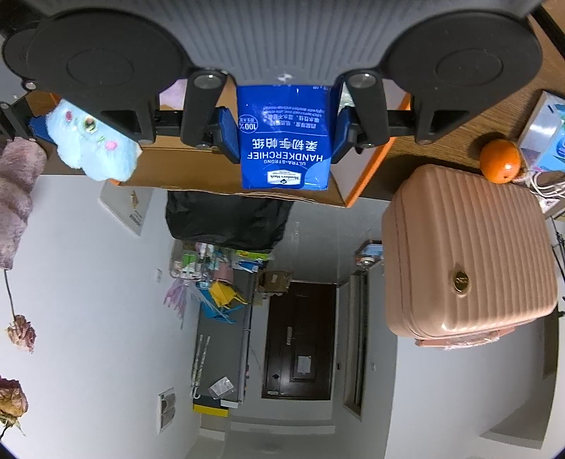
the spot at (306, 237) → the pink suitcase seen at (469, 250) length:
95 in
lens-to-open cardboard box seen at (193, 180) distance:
13 in
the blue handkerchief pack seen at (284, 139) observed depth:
5 in
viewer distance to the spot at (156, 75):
2 in
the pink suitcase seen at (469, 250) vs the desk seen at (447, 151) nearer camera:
the pink suitcase
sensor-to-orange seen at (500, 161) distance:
10 in
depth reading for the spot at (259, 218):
43 in
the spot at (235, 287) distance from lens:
105 in
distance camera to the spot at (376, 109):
3 in
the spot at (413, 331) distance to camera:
11 in
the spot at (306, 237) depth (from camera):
106 in
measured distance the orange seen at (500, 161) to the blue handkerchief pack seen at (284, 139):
12 in
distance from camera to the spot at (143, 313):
53 in
